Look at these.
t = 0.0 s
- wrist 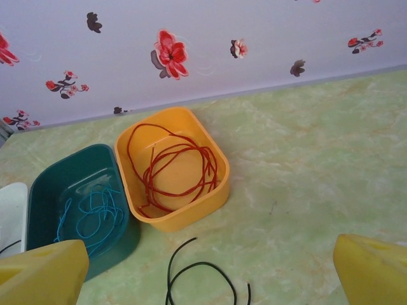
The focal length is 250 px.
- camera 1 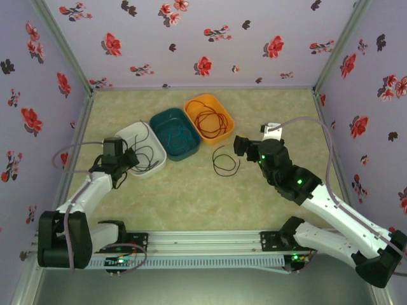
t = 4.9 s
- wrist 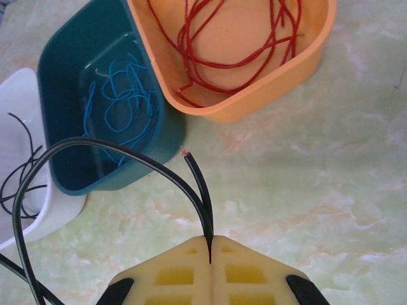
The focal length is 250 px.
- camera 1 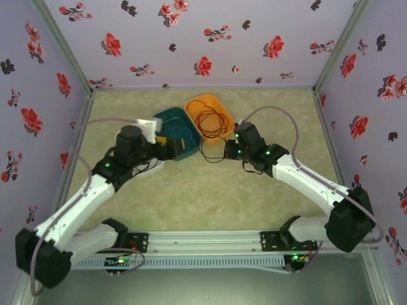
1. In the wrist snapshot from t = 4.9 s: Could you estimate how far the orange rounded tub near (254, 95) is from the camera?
approx. 8.4 inches
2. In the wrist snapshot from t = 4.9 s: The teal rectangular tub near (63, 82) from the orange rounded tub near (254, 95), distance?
approx. 12.1 inches
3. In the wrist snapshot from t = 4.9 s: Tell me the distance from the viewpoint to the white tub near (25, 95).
approx. 15.7 inches
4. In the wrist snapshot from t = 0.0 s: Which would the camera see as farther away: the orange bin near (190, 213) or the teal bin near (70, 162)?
the teal bin
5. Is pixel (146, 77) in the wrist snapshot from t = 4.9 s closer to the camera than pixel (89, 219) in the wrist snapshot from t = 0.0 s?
yes
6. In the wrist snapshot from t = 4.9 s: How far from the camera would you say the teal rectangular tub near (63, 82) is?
approx. 14.7 inches
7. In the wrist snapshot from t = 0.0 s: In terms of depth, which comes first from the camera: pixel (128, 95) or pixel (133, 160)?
pixel (133, 160)
